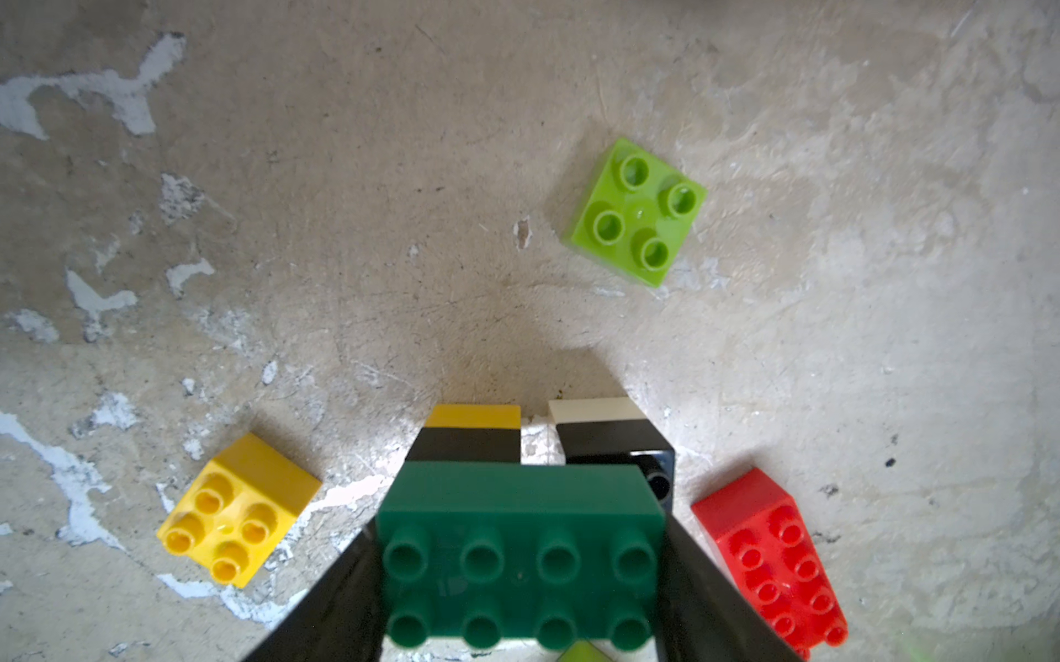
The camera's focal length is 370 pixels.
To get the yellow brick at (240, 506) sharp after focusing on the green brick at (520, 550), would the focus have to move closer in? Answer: no
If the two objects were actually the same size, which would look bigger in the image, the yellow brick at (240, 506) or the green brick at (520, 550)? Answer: the green brick
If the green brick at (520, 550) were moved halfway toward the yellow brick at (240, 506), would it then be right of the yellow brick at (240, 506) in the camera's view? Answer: yes
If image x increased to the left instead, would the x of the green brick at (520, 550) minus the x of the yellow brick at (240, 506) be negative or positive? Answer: negative
